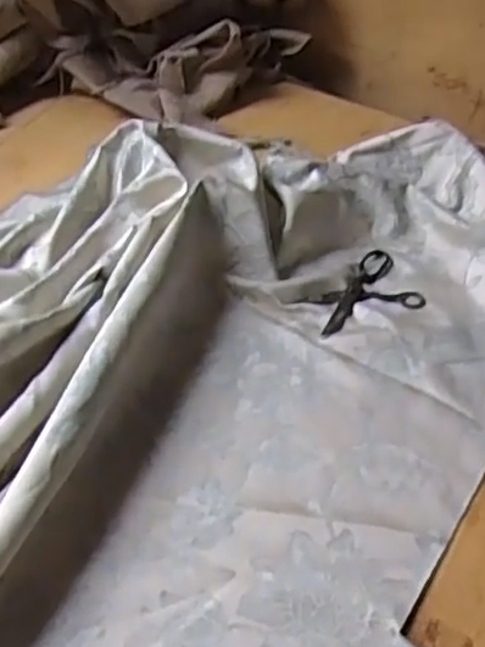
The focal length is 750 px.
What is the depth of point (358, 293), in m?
1.005
